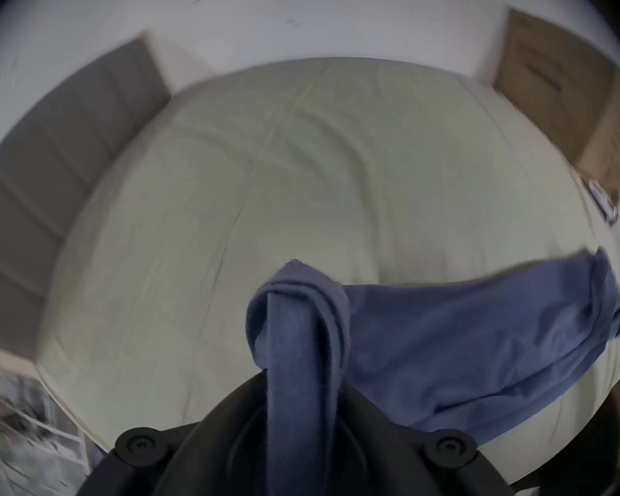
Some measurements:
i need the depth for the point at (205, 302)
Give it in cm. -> 22.4 cm or so.
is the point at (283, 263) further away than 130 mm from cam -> yes
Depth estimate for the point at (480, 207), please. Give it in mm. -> Roughly 236 mm from the viewpoint.
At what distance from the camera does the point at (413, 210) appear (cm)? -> Maybe 24.4 cm.
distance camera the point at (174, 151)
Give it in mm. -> Maybe 418 mm.
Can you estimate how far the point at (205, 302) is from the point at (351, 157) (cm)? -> Approximately 27.6 cm.
